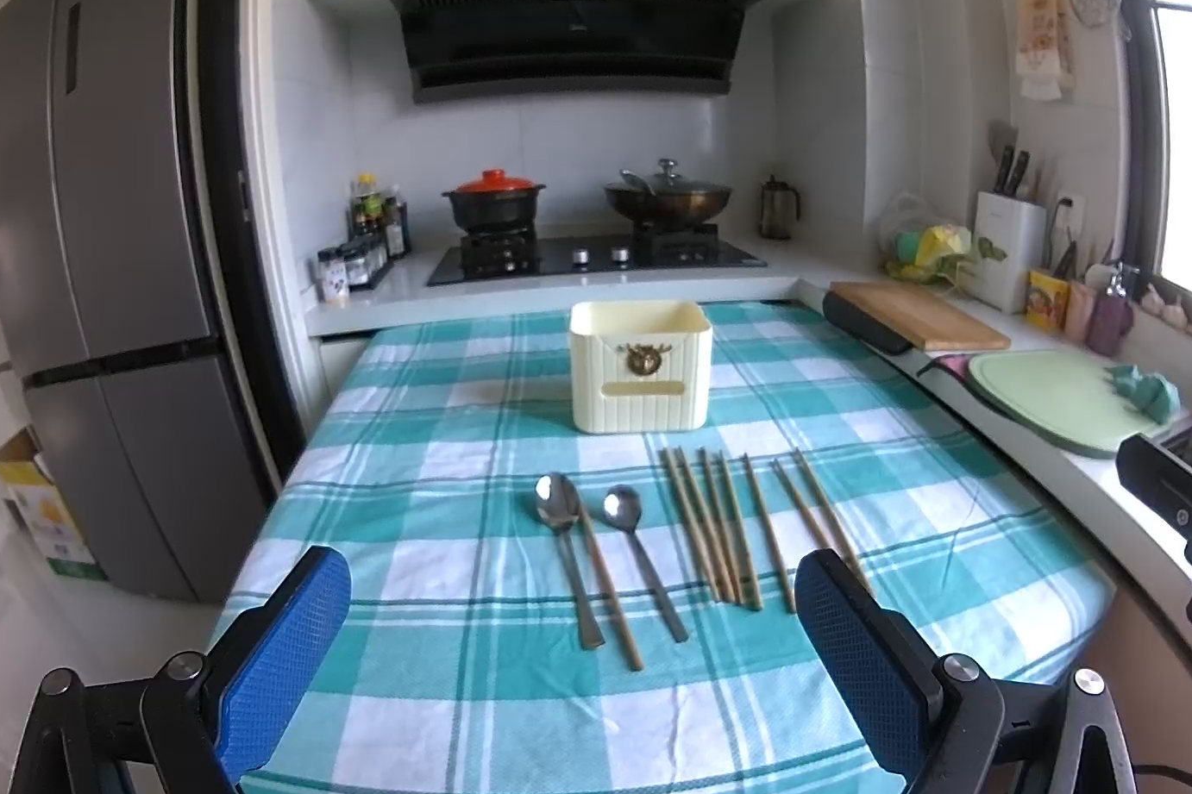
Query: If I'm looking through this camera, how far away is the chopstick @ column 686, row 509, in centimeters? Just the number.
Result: 50.1
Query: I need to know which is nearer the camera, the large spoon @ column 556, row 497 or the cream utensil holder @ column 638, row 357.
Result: large spoon
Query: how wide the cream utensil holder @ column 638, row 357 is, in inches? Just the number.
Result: 6.3
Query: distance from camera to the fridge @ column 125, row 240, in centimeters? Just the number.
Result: 79.6
